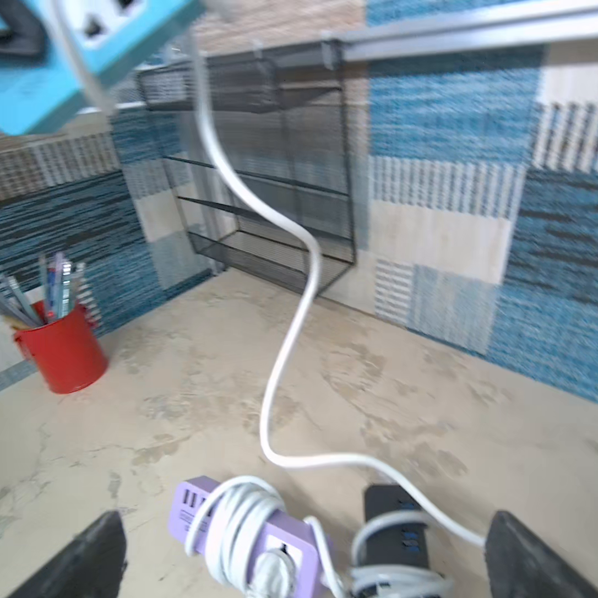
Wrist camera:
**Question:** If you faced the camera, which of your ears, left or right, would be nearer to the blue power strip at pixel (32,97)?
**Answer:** right

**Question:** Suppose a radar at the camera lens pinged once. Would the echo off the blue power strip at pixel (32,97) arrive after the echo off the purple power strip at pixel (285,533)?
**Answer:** no

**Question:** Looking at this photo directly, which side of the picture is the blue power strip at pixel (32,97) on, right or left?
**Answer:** left

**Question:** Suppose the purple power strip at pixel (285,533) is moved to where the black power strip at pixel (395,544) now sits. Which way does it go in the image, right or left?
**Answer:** right

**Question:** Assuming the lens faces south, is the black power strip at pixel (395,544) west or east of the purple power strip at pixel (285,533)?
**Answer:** west

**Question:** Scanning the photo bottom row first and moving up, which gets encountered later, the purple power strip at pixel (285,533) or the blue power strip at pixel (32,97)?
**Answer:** the blue power strip

